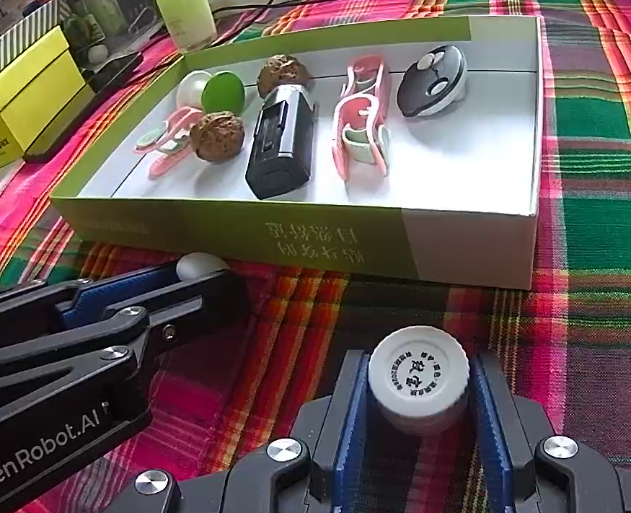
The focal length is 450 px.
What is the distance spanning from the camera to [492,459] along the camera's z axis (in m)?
0.078

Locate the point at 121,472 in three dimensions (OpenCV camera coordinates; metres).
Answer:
(-0.077, 0.079, 0.142)

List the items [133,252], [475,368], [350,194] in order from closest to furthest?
[475,368]
[350,194]
[133,252]

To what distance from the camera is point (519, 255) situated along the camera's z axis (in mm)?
120

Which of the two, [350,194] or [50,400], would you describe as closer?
[50,400]

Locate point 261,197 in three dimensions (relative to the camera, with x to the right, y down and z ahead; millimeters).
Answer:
(-25, -27, 204)

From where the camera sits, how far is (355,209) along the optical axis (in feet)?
0.428

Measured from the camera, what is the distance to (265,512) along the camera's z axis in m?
0.066

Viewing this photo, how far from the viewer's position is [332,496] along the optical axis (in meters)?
0.073

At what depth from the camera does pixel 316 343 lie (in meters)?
0.149

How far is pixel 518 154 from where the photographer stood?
171mm

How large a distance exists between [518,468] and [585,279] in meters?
0.086

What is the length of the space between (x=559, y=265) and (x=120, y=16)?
0.679 meters

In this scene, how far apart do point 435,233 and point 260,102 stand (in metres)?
0.184

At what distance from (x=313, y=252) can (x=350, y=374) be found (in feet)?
0.192

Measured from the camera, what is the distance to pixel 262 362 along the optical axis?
152 mm

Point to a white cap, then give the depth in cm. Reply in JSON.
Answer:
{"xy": [417, 372], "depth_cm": 11.0}

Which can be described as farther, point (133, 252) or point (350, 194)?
point (133, 252)
